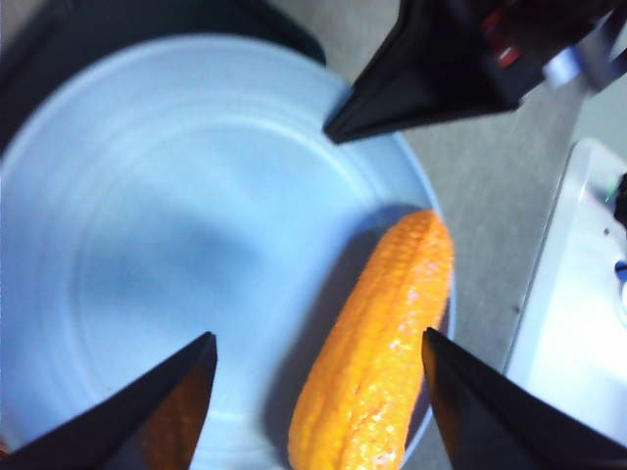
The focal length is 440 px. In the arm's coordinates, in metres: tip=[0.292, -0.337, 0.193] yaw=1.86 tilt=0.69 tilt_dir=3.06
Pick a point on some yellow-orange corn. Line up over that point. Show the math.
Yellow-orange corn: pixel (354, 410)
Spot straight below the gripper: (262, 350)
Error right in the picture ≈ 0.034 m
Error up in the picture ≈ -0.026 m
Picture right, in the arm's axes = (cos(yaw), sin(yaw)) = (cos(1.86), sin(1.86)) = (-0.285, 0.958)
Picture up, in the arm's axes = (-sin(yaw), cos(yaw)) = (-0.958, -0.285)
Move = error right × picture right + error up × picture up = 0.034 × (-0.285, 0.958) + (-0.026) × (-0.958, -0.285) = (0.015, 0.040) m
Target = tip + move = (0.292, -0.337) + (0.015, 0.040) = (0.307, -0.297) m
Length of the move = √(0.015² + 0.040²) = 0.043 m
Lined up to begin with (within 0.02 m)? 0.043 ≥ 0.02, so no
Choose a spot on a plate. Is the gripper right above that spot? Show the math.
Plate: pixel (181, 201)
Spot straight below the gripper: (262, 350)
Error right in the picture ≈ -0.044 m
Error up in the picture ≈ 0.069 m
Picture right, in the arm's axes = (cos(yaw), sin(yaw)) = (cos(1.86), sin(1.86)) = (-0.285, 0.958)
Picture up, in the arm's axes = (-sin(yaw), cos(yaw)) = (-0.958, -0.285)
Move = error right × picture right + error up × picture up = -0.044 × (-0.285, 0.958) + 0.069 × (-0.958, -0.285) = (-0.054, -0.062) m
Target = tip + move = (0.292, -0.337) + (-0.054, -0.062) = (0.238, -0.399) m
Length of the move = √((-0.054)² + (-0.062)²) = 0.082 m
Lined up (within 0.02 m)? 0.082 ≥ 0.02, so no
